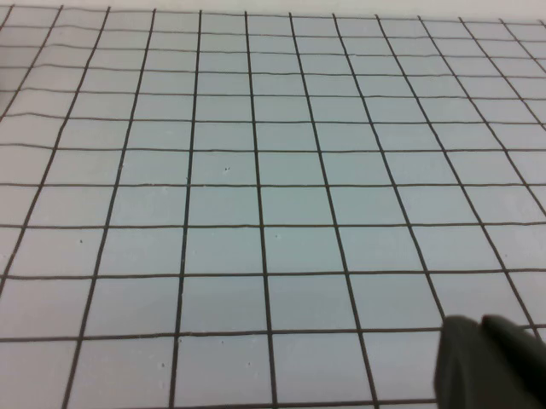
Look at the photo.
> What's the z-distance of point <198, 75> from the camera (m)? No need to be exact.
0.48 metres
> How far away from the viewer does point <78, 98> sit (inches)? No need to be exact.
17 inches
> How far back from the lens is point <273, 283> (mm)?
322 millimetres
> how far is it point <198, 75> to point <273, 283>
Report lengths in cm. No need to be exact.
24 centimetres
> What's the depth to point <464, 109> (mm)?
500 millimetres
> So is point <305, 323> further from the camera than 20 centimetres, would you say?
yep
